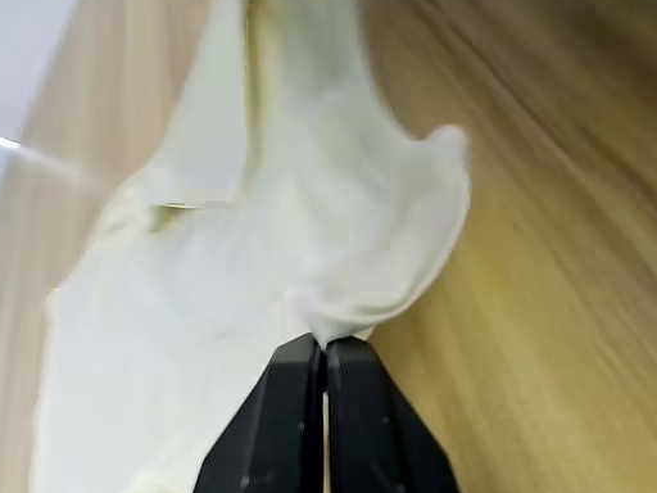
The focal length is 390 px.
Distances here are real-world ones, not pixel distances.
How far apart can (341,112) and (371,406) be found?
124 mm

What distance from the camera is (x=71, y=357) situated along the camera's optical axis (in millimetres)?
276

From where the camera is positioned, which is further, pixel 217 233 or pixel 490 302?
pixel 217 233

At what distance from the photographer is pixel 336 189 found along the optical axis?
149 millimetres

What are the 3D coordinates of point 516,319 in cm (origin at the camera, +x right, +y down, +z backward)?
(5.3, 2.1, -11.0)

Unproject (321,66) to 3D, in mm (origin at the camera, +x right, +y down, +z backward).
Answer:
(-3, -75, -176)

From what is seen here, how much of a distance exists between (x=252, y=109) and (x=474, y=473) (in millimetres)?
176

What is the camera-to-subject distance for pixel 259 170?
0.189m

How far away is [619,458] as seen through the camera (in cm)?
8.7

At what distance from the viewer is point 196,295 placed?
0.197 m

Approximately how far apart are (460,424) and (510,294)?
4.0cm

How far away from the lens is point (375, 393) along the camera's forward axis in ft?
0.221

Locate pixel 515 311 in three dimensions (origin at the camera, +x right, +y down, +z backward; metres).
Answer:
(0.053, 0.019, -0.110)

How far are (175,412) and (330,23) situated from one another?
0.186 m

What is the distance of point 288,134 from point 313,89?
0.067 feet

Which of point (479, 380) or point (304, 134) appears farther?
point (304, 134)

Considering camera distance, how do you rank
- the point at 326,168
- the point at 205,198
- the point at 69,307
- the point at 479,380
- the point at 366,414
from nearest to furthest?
the point at 366,414
the point at 479,380
the point at 326,168
the point at 205,198
the point at 69,307

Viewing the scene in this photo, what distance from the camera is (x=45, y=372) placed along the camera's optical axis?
12.19 inches

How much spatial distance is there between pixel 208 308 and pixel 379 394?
0.454ft

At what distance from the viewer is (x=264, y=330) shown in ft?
0.509

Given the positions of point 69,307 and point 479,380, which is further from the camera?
point 69,307

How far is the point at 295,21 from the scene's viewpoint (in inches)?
7.29

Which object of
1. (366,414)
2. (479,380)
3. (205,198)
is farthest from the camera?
(205,198)
